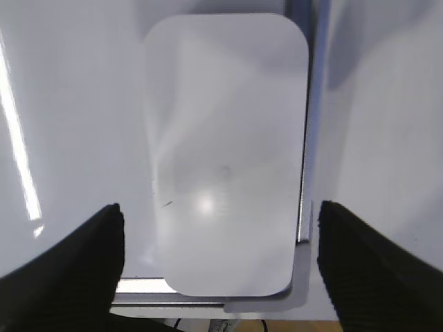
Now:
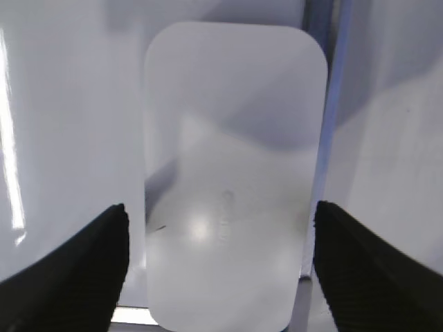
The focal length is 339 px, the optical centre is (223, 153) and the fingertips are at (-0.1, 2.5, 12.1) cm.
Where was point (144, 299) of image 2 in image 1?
[159, 270]
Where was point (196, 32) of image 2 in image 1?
[187, 25]
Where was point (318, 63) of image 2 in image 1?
[300, 46]
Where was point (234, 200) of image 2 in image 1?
[231, 174]
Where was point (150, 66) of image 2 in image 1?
[146, 59]
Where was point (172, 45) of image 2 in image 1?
[165, 38]
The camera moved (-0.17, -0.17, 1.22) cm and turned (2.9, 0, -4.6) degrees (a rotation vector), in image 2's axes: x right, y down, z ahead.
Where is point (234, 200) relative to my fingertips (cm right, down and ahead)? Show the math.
Same point in image 1: (231, 174)
Lens distortion: small
Without the rotation = (231, 174) rotated by (-2.9, 0, 4.6) degrees = (229, 192)
Disparity in y = 192 − 200 = -8 px, too small to triangulate
Depth by eye ≈ 12.7 cm
Right of the camera = (x − centre x) × depth ÷ focal length = (234 − 223) × 12.7 ÷ 339 = 0.4 cm
Down from the camera = (y − centre y) × depth ÷ focal length = (200 − 153) × 12.7 ÷ 339 = 1.8 cm
Offset = (right, down, depth) − fingertips = (0.4, 1.8, 12.7) − (-0.1, 2.5, 12.1) = (0.5, -0.7, 0.6) cm
Between the fingers? maybe
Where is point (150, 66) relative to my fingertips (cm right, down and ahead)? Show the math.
Same point in image 1: (146, 59)
Lens distortion: small
Without the rotation = (146, 59) rotated by (-2.9, 0, 4.6) degrees = (154, 71)
Disparity in y = 71 − 66 = 5 px, too small to triangulate
Depth by eye ≈ 12.0 cm
Right of the camera = (x − centre x) × depth ÷ focal length = (150 − 223) × 12.0 ÷ 339 = -2.6 cm
Down from the camera = (y − centre y) × depth ÷ focal length = (66 − 153) × 12.0 ÷ 339 = -3.1 cm
Offset = (right, down, depth) − fingertips = (-2.6, -3.1, 12.0) − (-0.1, 2.5, 12.1) = (-2.5, -5.6, -0.1) cm
Between the fingers? no
